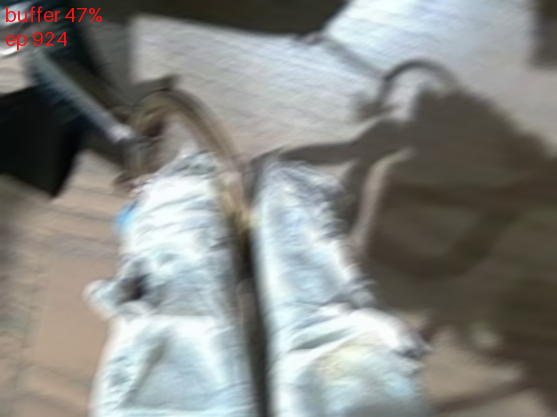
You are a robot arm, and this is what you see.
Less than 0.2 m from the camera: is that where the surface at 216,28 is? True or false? False.
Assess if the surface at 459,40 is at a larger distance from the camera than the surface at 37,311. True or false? False.
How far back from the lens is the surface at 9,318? About 0.359 m.
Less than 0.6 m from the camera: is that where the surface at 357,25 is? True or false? True.
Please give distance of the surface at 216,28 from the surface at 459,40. About 0.082 m.
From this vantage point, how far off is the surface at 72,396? About 0.365 m.
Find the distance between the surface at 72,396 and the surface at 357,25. About 0.198 m.
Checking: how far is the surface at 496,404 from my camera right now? About 0.328 m.
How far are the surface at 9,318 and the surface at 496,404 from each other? About 0.201 m.
